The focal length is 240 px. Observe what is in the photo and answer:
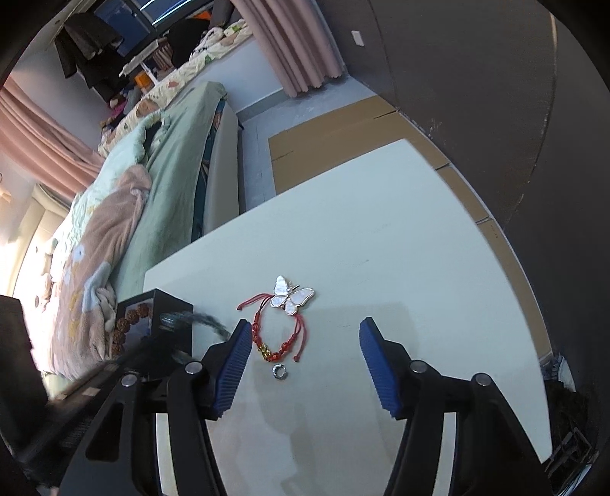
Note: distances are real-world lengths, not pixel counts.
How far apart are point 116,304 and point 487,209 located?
1.027 metres

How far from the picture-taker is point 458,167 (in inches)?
26.07

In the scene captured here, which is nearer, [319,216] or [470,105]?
[319,216]

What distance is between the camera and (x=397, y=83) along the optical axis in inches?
29.11

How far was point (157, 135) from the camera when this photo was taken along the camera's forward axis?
698 mm

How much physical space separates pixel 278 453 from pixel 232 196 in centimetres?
84.6

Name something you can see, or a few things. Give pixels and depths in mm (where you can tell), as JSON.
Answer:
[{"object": "white worktop", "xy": [400, 236], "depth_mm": 194}, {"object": "red cord bracelet", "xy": [280, 336]}]

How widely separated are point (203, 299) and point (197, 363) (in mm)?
200

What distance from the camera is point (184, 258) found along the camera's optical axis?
0.308 meters

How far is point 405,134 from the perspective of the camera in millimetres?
827

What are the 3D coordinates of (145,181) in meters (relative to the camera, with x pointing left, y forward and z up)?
(0.446, 0.519, 0.225)

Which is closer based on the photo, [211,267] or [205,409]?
[205,409]

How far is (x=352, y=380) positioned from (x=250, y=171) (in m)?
1.163

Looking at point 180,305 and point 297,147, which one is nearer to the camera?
point 180,305

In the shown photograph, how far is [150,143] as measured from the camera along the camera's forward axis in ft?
2.236

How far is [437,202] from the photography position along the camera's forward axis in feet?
0.621

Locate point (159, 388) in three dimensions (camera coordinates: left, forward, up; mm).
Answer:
(55, 67, -48)

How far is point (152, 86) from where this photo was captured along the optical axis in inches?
42.00
